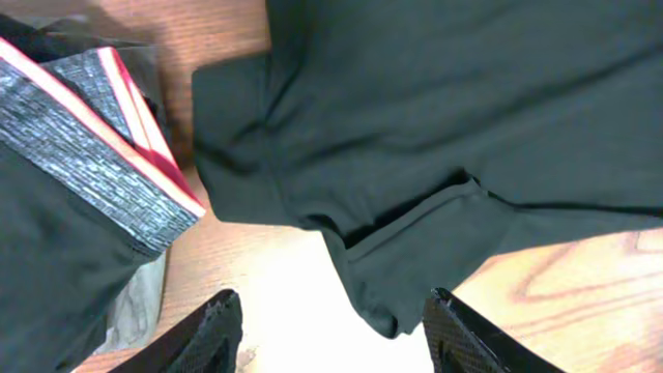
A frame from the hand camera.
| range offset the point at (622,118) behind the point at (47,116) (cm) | 17.5 |
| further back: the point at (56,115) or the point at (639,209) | point at (639,209) |
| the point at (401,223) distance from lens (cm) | 34.6 |
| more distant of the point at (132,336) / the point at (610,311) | point at (610,311) |
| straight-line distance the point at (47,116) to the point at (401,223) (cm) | 29.2 |
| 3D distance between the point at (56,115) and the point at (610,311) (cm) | 53.6 |
